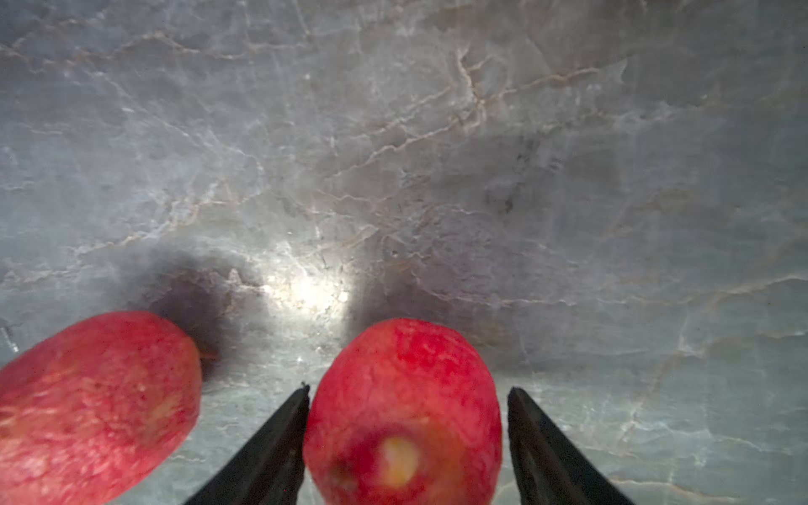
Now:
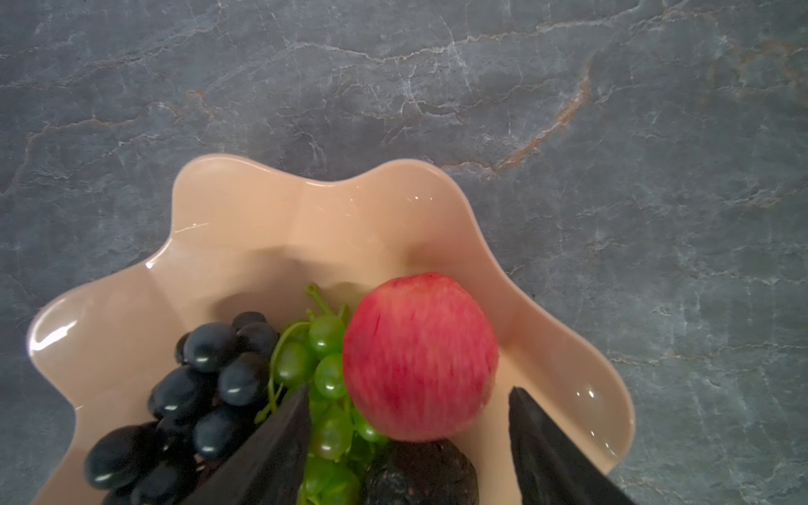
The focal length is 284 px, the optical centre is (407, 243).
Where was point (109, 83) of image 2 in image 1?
out of view
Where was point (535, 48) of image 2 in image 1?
out of view
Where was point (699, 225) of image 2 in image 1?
out of view
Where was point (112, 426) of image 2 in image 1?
out of view
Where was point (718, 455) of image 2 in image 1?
out of view
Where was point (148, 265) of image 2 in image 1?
out of view
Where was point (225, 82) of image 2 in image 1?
out of view
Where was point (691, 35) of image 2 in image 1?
out of view
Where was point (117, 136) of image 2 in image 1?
out of view
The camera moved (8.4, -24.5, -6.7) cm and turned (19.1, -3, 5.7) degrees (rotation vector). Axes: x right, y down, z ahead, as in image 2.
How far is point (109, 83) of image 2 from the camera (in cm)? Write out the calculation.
Match in image 1: out of view, so can't triangulate
Depth ≈ 20.9 cm
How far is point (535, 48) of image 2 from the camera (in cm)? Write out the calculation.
Match in image 1: out of view, so can't triangulate
Depth ≈ 17.1 cm
